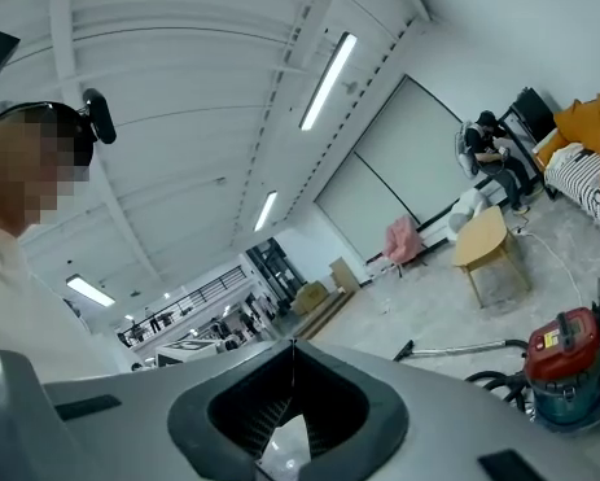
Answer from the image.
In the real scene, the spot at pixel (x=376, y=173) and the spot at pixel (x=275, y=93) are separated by 8.5 ft, point to point.
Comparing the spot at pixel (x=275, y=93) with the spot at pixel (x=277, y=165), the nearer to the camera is the spot at pixel (x=275, y=93).
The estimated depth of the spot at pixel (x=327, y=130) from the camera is 11.0 ft.
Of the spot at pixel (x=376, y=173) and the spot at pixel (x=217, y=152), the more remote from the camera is the spot at pixel (x=376, y=173).
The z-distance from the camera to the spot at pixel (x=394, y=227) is 12.4 ft.
